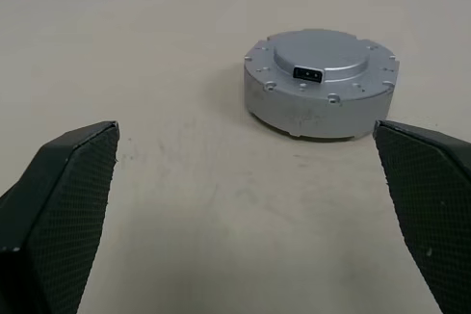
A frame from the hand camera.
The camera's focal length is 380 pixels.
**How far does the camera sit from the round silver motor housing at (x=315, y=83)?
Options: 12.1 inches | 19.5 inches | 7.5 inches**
7.5 inches

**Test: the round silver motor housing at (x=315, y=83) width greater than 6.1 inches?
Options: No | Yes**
No

